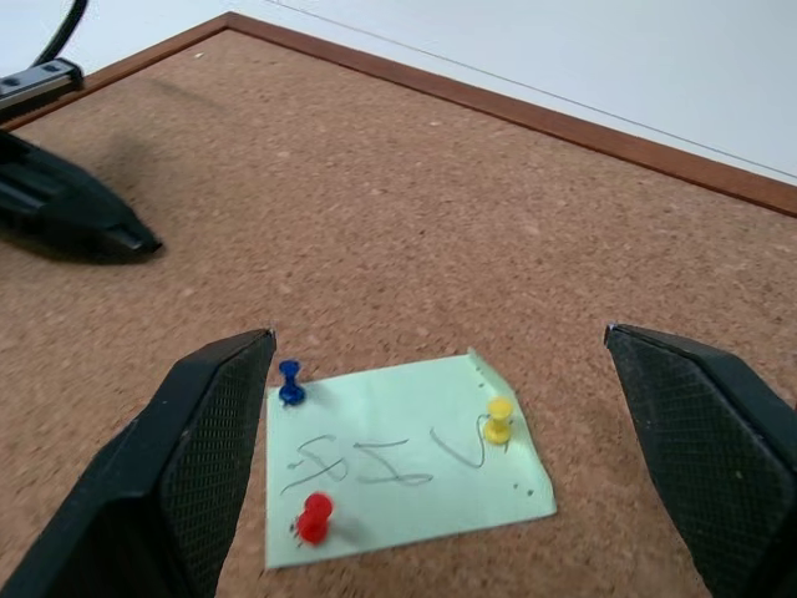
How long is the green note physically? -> ~7.3 cm
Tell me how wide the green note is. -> ~4.9 cm
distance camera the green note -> ~13.3 cm
